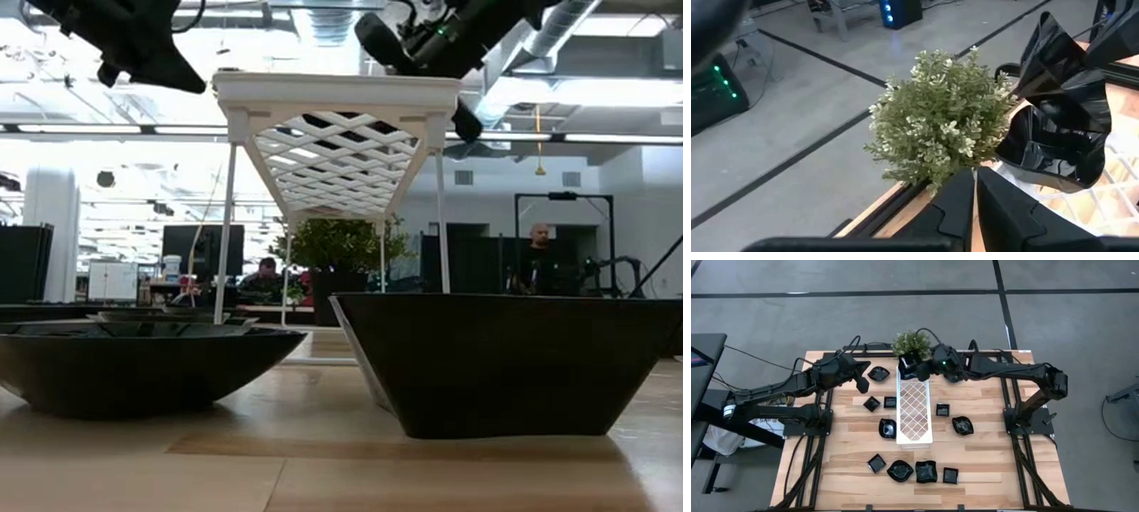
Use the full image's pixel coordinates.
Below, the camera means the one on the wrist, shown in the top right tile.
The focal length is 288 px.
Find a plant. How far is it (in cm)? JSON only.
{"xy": [943, 121], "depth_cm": 31.2}
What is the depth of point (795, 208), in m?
1.54
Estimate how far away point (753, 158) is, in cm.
187.2
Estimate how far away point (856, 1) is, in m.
3.52
